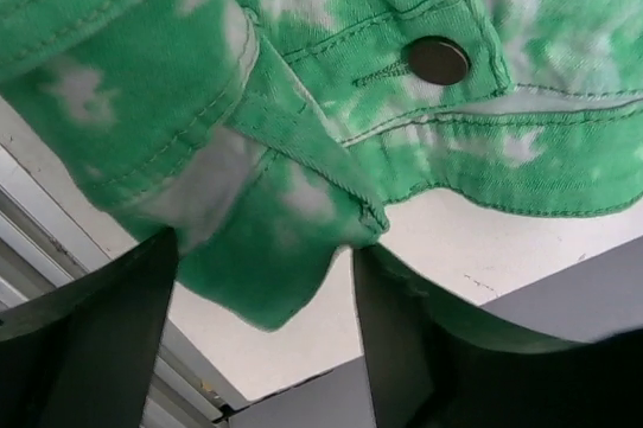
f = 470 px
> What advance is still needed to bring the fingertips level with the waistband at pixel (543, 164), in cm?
about 2.0 centimetres
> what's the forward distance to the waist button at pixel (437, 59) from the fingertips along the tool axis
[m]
about 0.030 metres
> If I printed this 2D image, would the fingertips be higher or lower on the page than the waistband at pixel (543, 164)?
lower
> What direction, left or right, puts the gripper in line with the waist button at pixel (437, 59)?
right
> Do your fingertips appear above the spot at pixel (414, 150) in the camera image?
no
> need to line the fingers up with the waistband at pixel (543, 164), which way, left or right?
right
